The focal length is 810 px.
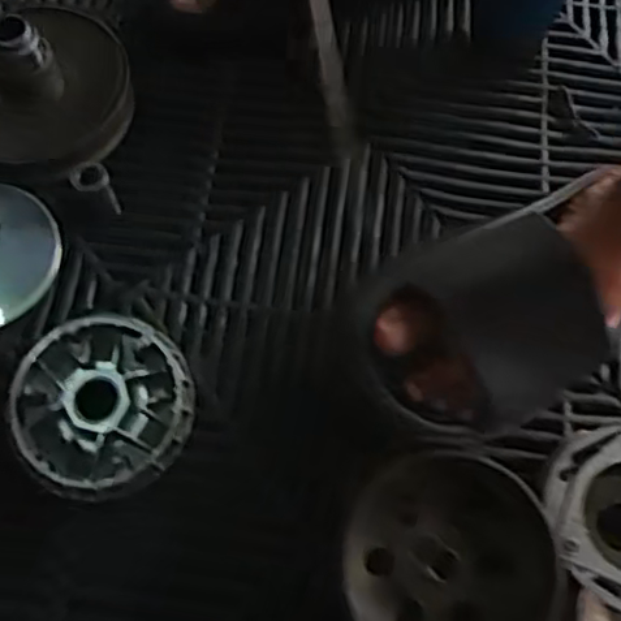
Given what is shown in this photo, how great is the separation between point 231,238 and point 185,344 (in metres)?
0.080

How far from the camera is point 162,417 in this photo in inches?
19.51

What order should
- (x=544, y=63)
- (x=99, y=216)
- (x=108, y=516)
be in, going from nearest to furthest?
(x=108, y=516), (x=99, y=216), (x=544, y=63)

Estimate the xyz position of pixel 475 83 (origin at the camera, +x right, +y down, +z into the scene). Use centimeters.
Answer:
(12.9, -17.7, 61.8)

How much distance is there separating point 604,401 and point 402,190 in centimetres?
19.4

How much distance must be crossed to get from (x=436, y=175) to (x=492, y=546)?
0.254 metres

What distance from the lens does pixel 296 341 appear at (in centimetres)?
53.0

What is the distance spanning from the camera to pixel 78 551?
48.2cm

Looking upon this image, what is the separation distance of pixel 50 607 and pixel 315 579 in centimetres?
14.9

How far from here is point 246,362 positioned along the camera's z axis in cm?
52.2

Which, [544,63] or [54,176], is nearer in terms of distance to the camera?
[54,176]

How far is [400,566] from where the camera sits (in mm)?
475

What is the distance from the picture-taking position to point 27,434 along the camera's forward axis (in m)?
0.477

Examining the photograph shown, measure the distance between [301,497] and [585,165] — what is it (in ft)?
1.027

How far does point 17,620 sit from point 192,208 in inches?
10.74

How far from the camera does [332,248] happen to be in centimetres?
55.6

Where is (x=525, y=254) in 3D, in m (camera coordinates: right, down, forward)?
(0.125, -0.033, 0.472)

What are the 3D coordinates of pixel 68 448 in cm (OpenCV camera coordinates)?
(-14.2, 8.0, 48.2)

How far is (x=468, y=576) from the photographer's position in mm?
474

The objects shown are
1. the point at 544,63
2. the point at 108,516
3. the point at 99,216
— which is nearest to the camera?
the point at 108,516

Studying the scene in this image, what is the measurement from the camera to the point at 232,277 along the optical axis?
0.542 m

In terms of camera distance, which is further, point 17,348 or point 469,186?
point 469,186

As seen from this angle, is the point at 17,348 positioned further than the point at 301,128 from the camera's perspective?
No
